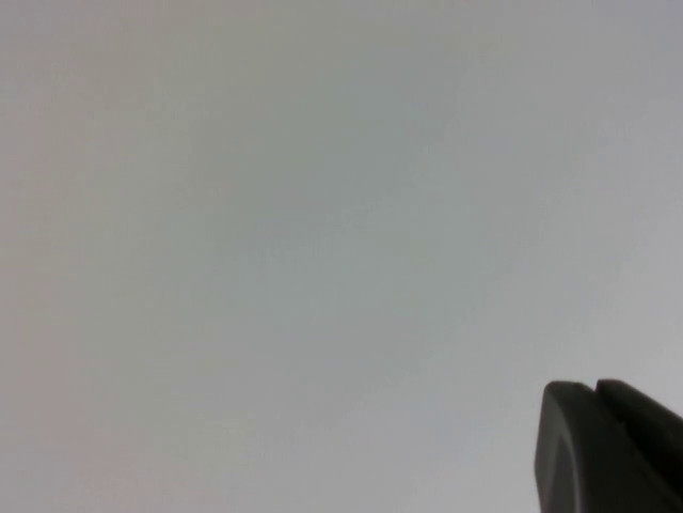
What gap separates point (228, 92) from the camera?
17.75 inches

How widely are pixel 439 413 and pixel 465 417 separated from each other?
0.020m

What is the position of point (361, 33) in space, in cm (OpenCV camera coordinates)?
(1.6, -15.8, 44.3)

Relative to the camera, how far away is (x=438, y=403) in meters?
0.481

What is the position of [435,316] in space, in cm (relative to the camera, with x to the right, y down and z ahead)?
(7.2, 3.8, 47.2)

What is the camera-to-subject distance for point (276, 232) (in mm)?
465

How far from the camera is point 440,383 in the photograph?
0.479 metres

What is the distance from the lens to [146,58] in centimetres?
44.9

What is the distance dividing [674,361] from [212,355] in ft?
1.113

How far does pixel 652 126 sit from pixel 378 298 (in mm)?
225

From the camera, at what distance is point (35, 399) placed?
1.594 ft

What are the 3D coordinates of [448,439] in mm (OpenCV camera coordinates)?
(83, 131, 484)

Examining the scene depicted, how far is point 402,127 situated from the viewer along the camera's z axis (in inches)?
17.79

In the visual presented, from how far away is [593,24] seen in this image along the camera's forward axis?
440 millimetres

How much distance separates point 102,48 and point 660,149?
1.288ft

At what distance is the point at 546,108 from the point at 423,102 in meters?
0.086

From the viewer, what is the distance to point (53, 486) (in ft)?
1.644

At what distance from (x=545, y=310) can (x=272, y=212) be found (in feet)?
0.691
